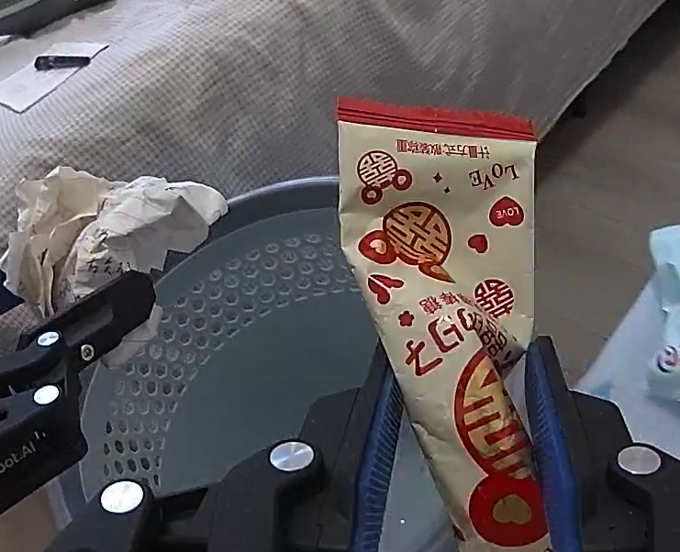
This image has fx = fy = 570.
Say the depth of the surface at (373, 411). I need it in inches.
Approx. 3.8 in.
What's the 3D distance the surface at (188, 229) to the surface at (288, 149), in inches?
Approx. 15.0 in.
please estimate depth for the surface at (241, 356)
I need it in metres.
Approx. 0.406 m.
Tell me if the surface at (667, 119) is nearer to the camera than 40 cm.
Nope.
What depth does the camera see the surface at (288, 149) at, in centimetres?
Approx. 56.3 cm.
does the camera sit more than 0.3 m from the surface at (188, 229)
Nope.
